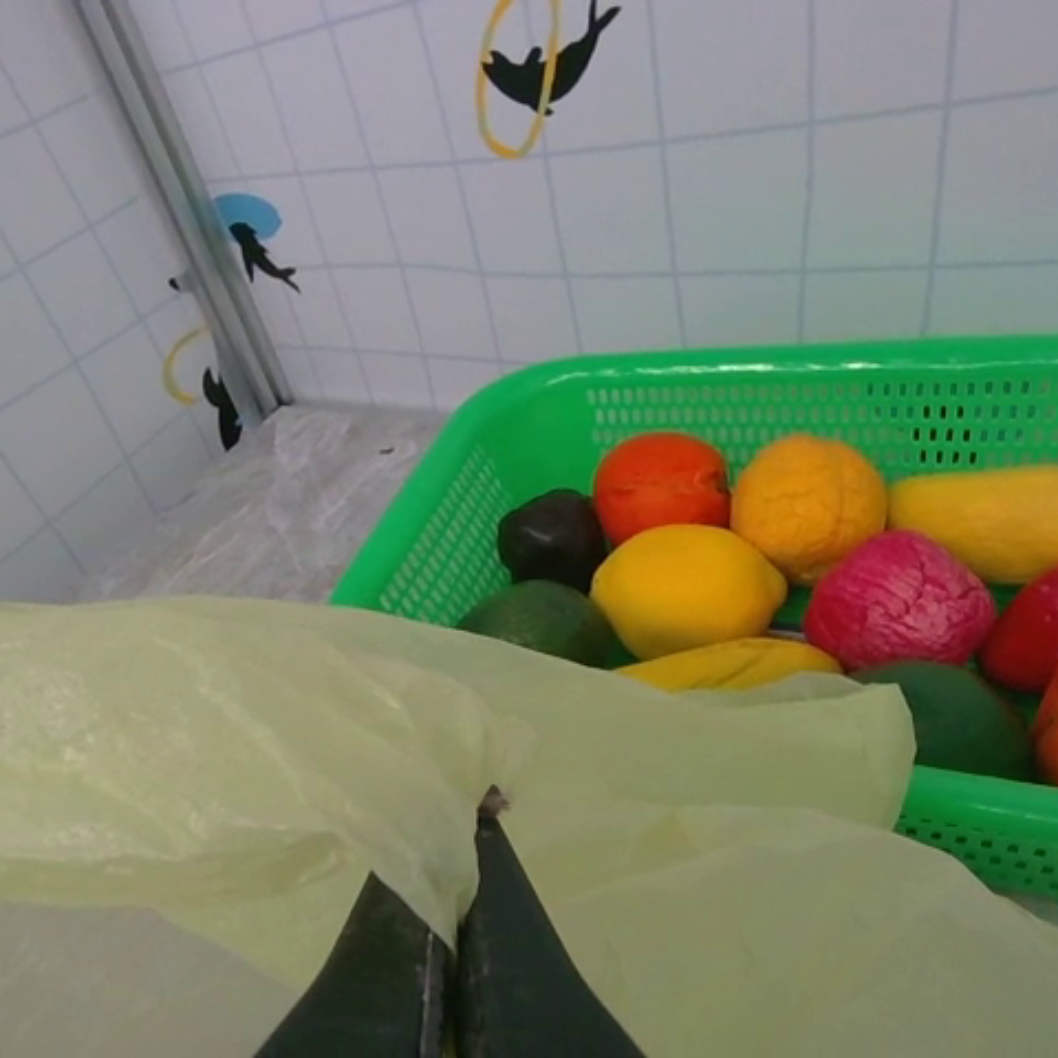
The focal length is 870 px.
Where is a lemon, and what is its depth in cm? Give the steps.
Position in the image: (682, 585)
Edge pixels: (598, 605), (774, 566)
Size in pixels = sqrt((774 - 598)^2 + (605 - 566)^2) = 180 px
True size ≈ 8.3 cm
Depth = focal length * true size / size in pixels = 870 * 8.3 / 180 = 40.1 cm
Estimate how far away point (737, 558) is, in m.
0.397
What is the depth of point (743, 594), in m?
0.389
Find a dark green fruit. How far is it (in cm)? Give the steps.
Position in the image: (541, 616)
Edge pixels: (485, 599), (616, 637)
Size in pixels = sqrt((616 - 485)^2 + (637 - 599)^2) = 136 px
True size ≈ 6.5 cm
Depth = focal length * true size / size in pixels = 870 * 6.5 / 136 = 41.6 cm
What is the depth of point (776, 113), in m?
0.450
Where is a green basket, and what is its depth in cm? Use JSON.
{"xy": [937, 402], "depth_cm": 41.7}
